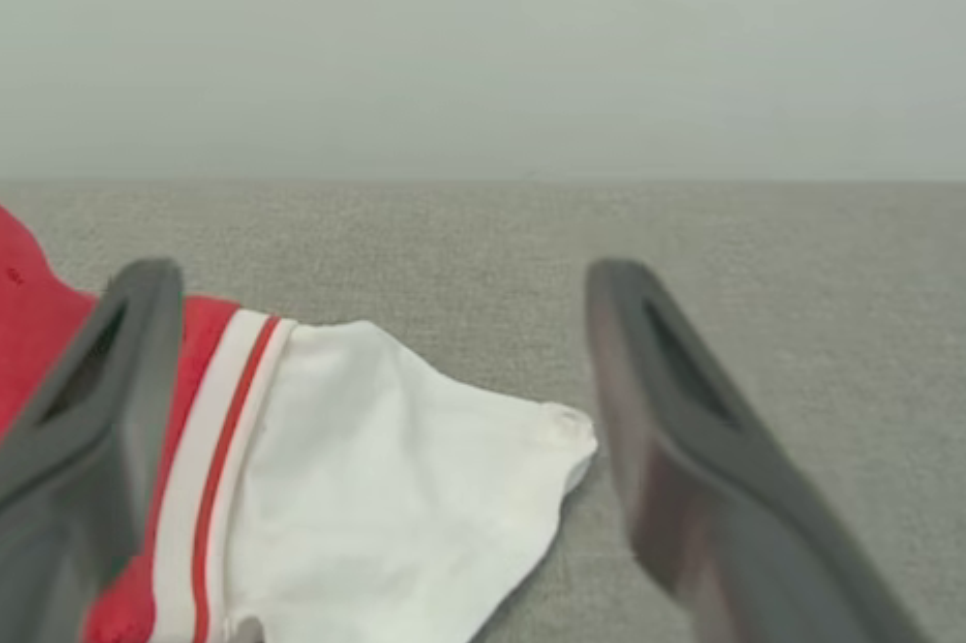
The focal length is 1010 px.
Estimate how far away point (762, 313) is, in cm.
35.9
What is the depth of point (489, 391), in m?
0.326
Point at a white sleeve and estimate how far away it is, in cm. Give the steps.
Position in the image: (408, 482)
Opposite edges: (237, 492), (500, 603)
Apparent size = sqrt((500 - 237)^2 + (603 - 492)^2) = 285 px
Actual size: about 7.4 cm
Depth = focal length * actual size / apparent size = 1010 * 7.4 / 285 = 26.2 cm
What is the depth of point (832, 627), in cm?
6.6
